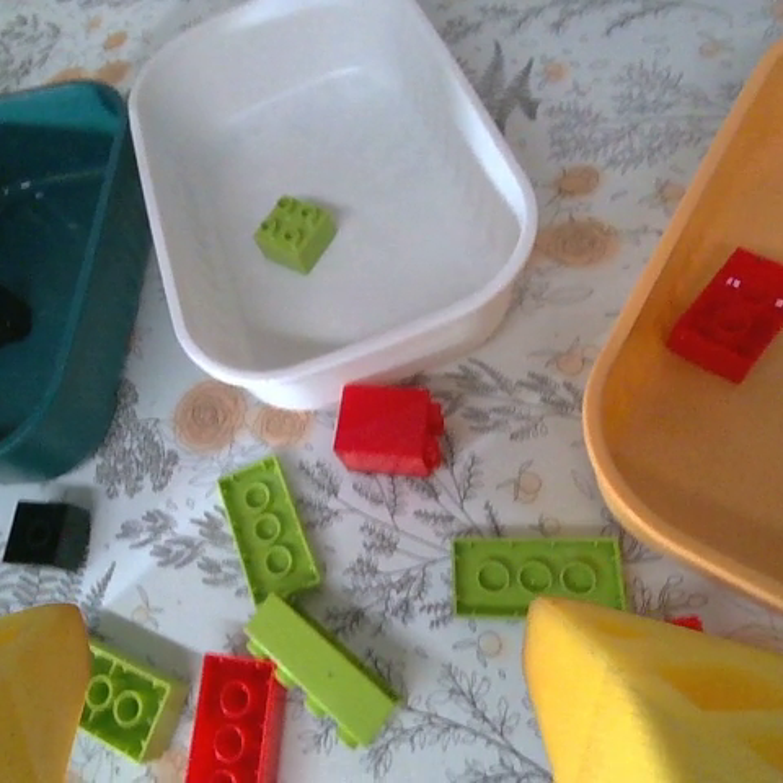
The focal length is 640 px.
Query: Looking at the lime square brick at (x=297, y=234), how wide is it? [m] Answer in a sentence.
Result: A grasp on the lime square brick at (x=297, y=234) requires a jaw opening of about 0.037 m.
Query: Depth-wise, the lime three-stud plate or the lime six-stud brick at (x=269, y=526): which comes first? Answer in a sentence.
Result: Depth-wise, of the lime three-stud plate and the lime six-stud brick at (x=269, y=526), the nearer is the lime three-stud plate.
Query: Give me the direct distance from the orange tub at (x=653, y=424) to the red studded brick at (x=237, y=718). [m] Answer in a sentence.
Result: Between the orange tub and the red studded brick at (x=237, y=718), the distance is 0.211 m.
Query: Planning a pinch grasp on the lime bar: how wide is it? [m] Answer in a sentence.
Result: Side to side, the width of the lime bar is about 0.022 m.
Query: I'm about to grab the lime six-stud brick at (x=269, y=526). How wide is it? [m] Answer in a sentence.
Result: The lime six-stud brick at (x=269, y=526) is roughly 0.032 m across.
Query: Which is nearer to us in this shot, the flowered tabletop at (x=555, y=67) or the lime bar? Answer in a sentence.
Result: The flowered tabletop and the lime bar differ in depth, and the closer of them is the lime bar.
